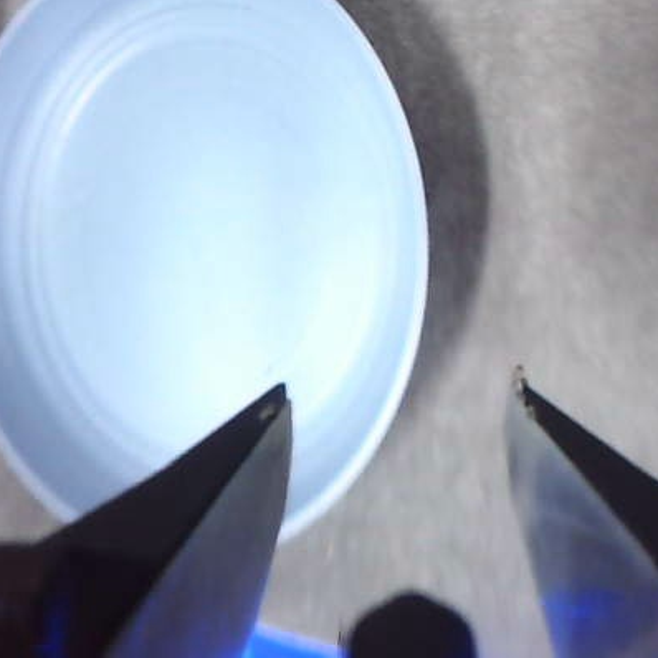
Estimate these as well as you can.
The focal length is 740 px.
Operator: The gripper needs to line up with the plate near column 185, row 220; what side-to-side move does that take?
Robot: Left 7.9 cm
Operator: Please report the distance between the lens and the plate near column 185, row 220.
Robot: About 27.4 cm
